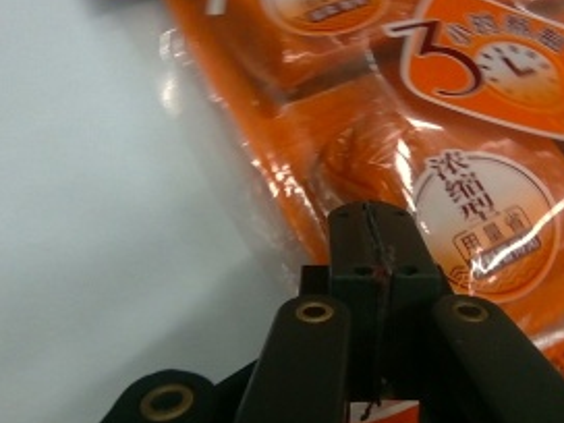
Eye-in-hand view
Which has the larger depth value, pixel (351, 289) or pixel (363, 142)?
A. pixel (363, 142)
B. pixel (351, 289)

A. pixel (363, 142)

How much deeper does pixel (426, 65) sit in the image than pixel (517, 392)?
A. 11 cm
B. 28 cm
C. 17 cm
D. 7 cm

D. 7 cm

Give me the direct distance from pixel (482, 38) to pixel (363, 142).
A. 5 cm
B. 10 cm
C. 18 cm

A. 5 cm

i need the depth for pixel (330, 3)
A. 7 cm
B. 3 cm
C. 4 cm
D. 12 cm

D. 12 cm

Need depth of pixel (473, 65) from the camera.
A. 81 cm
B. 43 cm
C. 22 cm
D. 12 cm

D. 12 cm

